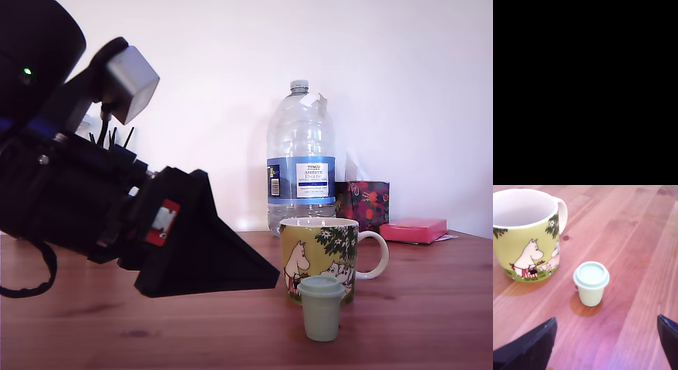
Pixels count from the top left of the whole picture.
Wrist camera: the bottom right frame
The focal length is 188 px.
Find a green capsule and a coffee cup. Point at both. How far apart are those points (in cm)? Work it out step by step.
Green capsule: pixel (591, 283), depth ≈ 17.9 cm
Coffee cup: pixel (520, 232), depth ≈ 17.1 cm
Offset across the image ≈ 7.9 cm
Depth offset = 17.9 - 17.1 = 0.8 cm
Straight-line distance = √(offset across the image² + depth offset²) = √(7.9² + 0.8²) = 7.9 cm
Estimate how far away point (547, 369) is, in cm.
16.4
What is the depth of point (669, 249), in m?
0.291
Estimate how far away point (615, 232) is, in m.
0.313
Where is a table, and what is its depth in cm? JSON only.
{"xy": [651, 261], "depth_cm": 26.9}
